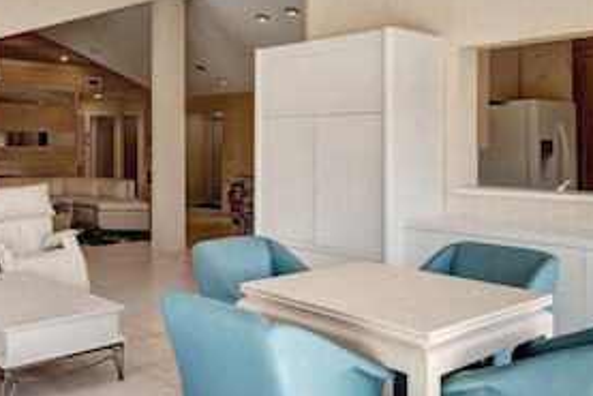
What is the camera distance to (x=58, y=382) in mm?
3897

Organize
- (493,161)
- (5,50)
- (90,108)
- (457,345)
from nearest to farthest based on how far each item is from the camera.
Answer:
(457,345) < (493,161) < (5,50) < (90,108)

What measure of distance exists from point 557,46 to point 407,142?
137 inches

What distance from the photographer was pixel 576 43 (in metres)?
7.44

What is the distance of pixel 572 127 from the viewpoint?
695 centimetres

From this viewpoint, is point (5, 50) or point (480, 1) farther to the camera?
point (5, 50)

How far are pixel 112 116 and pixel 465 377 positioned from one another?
40.4 ft

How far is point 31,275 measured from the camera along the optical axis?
4.69 m

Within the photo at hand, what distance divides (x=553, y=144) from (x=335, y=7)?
2501 mm

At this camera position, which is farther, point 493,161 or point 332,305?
point 493,161

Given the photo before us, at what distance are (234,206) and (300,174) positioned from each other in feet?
18.0

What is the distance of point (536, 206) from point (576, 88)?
3401 mm

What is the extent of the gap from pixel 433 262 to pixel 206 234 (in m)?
6.71

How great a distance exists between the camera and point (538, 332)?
282cm

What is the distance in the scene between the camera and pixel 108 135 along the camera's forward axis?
1375 centimetres

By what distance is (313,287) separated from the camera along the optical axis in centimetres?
286

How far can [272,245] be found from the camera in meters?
3.82

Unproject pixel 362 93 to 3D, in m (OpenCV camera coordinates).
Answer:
(0.41, -0.71, 4.53)

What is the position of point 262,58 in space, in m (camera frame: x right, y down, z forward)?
(-0.28, -1.07, 5.05)

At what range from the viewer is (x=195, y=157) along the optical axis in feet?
49.5

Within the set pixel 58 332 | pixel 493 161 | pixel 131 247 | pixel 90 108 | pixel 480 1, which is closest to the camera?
pixel 58 332

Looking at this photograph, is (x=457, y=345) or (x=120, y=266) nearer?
(x=457, y=345)

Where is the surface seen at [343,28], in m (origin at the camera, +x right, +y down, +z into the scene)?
(0.35, -1.37, 5.42)
